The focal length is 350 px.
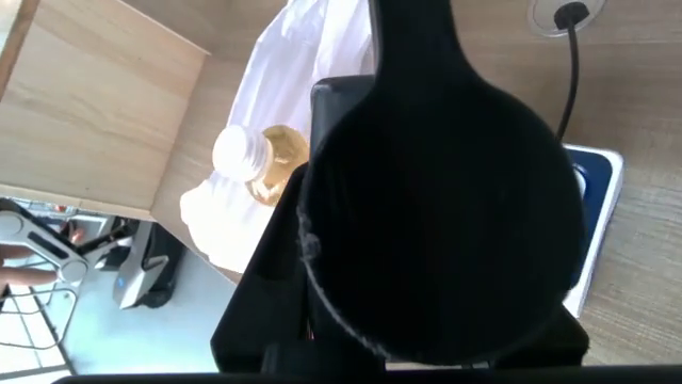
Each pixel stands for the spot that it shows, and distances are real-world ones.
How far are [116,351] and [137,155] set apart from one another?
5.942 feet

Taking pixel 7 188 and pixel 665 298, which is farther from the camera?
pixel 7 188

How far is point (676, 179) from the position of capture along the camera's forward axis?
0.780ft

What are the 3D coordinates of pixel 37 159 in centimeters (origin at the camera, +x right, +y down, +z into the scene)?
(-46.0, -4.7, 52.1)

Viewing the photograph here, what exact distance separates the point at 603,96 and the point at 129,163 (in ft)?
2.219

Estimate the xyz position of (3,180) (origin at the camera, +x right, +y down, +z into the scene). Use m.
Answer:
(-0.491, -0.014, 0.501)

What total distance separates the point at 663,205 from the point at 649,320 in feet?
0.258

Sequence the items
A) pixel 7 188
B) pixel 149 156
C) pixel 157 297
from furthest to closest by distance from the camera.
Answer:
pixel 157 297 > pixel 149 156 > pixel 7 188

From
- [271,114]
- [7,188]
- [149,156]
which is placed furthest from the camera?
[149,156]

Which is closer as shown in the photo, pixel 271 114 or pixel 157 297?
pixel 271 114

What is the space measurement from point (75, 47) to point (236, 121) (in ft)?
1.097

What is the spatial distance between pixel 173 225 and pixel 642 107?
0.640m

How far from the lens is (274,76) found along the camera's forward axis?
389mm

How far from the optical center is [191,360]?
152.7 cm

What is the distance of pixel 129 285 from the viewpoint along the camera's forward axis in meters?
1.605

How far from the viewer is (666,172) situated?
242 mm

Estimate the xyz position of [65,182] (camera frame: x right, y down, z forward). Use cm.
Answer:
(-44.4, -1.2, 55.5)

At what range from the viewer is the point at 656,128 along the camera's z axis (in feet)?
0.824

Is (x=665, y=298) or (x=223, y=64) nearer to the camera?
(x=665, y=298)

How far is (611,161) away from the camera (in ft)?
0.801

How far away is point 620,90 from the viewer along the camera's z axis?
270 mm

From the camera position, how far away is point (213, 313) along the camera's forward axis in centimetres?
154.4

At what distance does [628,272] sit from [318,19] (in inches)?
13.63
